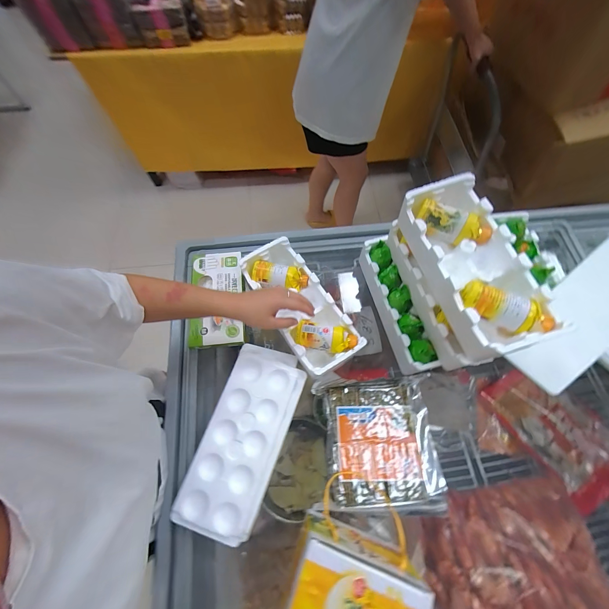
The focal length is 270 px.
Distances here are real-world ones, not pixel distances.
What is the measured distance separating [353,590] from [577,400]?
0.789 meters

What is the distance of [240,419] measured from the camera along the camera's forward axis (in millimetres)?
486

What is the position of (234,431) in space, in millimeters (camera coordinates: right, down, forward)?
(-122, 222, 479)

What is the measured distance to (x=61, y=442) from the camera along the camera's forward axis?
204 millimetres

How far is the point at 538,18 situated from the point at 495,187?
0.531 meters

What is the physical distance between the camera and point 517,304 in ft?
1.259

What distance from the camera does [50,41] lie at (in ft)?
3.398

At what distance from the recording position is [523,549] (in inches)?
21.92

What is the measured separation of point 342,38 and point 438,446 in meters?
1.094

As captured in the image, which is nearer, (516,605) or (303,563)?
(303,563)

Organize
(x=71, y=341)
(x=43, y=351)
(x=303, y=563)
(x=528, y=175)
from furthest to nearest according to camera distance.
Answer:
(x=528, y=175) → (x=303, y=563) → (x=71, y=341) → (x=43, y=351)

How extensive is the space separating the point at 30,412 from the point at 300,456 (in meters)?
0.572

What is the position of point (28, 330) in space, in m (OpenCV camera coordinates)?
(-0.216, 0.020, 0.215)

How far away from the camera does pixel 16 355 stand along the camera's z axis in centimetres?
19.8

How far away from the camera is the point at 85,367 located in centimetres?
25.5

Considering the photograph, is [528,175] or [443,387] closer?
[443,387]

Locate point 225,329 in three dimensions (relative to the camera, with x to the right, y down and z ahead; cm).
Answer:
(-16.5, 5.2, 57.0)

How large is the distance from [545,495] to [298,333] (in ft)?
2.195

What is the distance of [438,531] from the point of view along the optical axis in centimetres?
57.6

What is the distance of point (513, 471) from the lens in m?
0.723

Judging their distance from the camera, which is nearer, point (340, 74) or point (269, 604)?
point (269, 604)

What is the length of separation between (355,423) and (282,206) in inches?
64.28

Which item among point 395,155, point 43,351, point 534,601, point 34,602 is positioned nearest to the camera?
point 34,602
